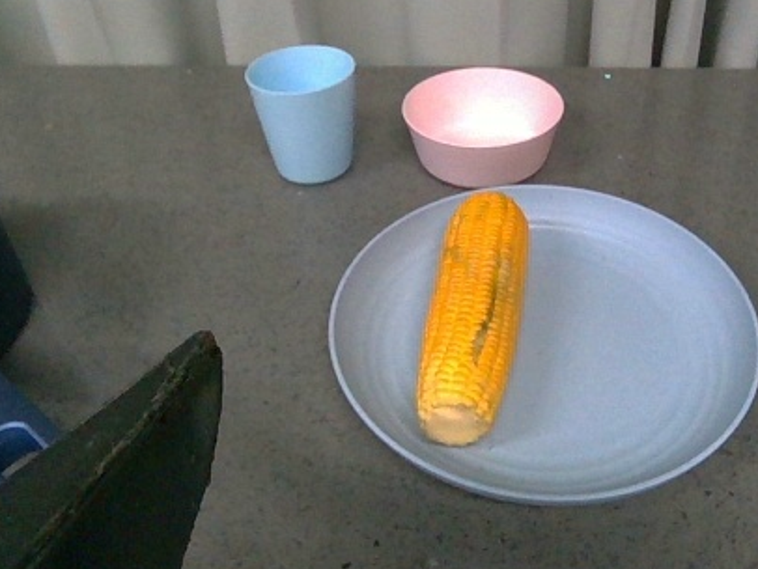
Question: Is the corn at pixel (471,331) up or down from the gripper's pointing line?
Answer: Down.

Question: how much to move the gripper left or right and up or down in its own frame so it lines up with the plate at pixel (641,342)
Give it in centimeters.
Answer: Right by 8.8 cm and down by 21.2 cm.

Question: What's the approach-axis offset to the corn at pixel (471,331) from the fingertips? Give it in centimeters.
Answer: 19.9 cm.

